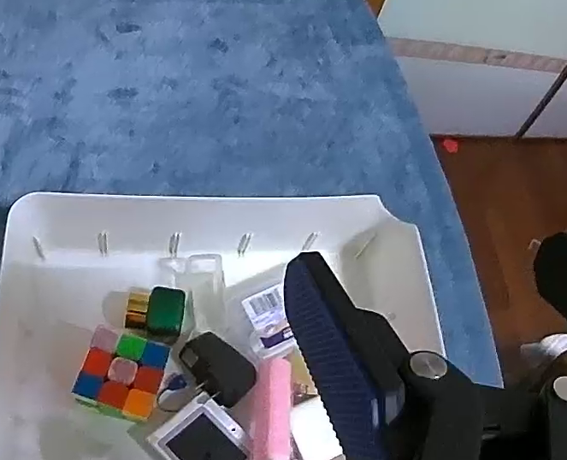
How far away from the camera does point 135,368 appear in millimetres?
337

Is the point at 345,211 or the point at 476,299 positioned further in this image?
the point at 476,299

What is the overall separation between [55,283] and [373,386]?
37.2 centimetres

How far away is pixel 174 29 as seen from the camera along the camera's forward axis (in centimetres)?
56.7

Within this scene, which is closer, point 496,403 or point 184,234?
point 496,403

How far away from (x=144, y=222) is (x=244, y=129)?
0.577ft

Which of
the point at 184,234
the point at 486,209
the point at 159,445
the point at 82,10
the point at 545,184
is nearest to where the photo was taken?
the point at 159,445

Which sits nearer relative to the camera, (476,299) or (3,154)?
(3,154)

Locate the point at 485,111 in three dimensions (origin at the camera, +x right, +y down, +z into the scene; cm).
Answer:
(61.6, -31.3, 146.6)

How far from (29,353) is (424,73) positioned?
1166 mm

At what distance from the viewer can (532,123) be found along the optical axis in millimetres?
1574

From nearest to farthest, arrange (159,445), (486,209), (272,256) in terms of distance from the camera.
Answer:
(159,445)
(272,256)
(486,209)

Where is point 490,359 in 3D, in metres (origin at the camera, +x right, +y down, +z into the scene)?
(0.204, 0.129, 0.472)

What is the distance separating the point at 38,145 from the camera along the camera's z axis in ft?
1.48

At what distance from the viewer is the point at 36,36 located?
0.51 meters

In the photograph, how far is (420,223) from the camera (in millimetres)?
522

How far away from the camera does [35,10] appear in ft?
1.74

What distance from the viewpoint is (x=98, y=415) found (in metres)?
0.36

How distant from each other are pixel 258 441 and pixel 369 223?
0.655 ft

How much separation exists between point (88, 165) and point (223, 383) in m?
0.23

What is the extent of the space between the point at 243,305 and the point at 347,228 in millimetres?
113

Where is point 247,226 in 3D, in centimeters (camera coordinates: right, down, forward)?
(-2.8, -0.3, 41.6)

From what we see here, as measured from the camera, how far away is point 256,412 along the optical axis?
0.37 meters
